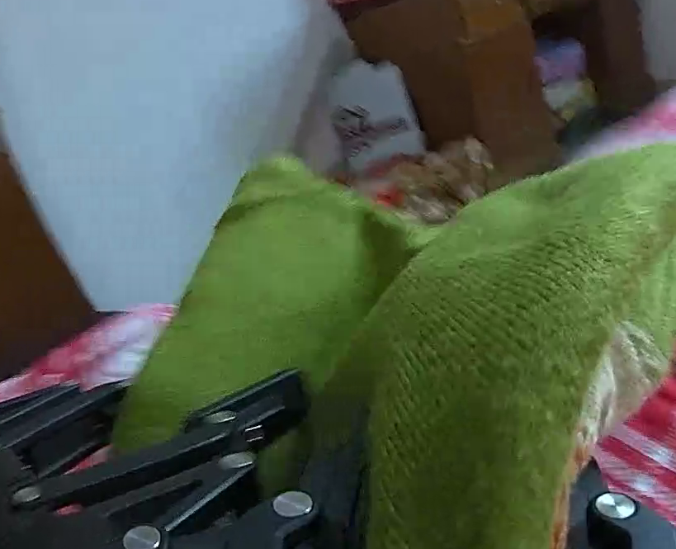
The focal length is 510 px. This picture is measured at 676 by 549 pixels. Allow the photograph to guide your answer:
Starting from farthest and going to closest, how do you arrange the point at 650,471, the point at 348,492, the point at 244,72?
the point at 244,72
the point at 650,471
the point at 348,492

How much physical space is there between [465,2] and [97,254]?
4.375 feet

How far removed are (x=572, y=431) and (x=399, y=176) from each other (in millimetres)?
1550

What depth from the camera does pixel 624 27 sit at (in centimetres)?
165.4

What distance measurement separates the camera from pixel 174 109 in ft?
4.91

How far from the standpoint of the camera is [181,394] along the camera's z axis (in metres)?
0.17

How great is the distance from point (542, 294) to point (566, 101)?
1.89m

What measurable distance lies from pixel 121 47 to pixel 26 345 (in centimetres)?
92.7

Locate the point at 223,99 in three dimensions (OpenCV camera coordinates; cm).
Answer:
(-39.3, -56.0, 156.5)

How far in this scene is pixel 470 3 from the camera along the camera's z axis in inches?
49.83

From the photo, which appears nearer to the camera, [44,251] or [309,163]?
[44,251]

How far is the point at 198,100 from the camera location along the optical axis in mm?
1528

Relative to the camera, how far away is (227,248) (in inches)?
8.29

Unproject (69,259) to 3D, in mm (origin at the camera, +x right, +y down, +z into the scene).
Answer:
(-861, -46, 1451)

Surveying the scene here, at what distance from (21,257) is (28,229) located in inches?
3.23

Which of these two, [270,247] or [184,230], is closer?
[270,247]

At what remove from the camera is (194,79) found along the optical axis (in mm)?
1502

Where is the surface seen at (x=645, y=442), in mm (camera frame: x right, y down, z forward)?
(112, 64, 158)

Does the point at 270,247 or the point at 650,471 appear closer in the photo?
the point at 650,471

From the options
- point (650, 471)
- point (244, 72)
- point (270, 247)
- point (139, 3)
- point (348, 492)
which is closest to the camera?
point (348, 492)

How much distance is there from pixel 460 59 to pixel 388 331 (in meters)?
1.43

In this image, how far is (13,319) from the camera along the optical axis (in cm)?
129.9

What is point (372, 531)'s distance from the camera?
0.08m
